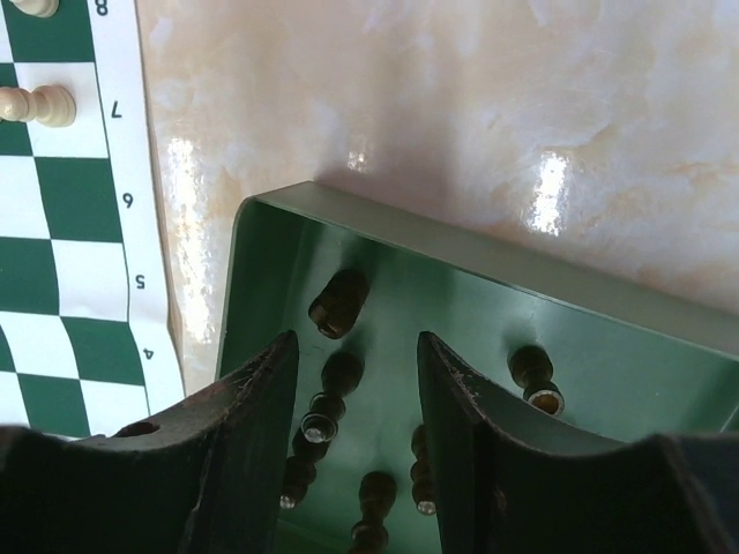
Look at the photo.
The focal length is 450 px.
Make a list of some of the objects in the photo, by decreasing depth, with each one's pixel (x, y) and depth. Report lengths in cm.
1. green and white chessboard: [87, 347]; 22.2 cm
2. dark brown chess piece: [377, 491]; 21.1 cm
3. dark brown chess piece: [342, 374]; 18.9 cm
4. green plastic box: [631, 361]; 18.2 cm
5. beige chess piece: [49, 105]; 17.7 cm
6. dark brown chess piece: [530, 367]; 17.6 cm
7. dark brown chess piece: [335, 311]; 15.8 cm

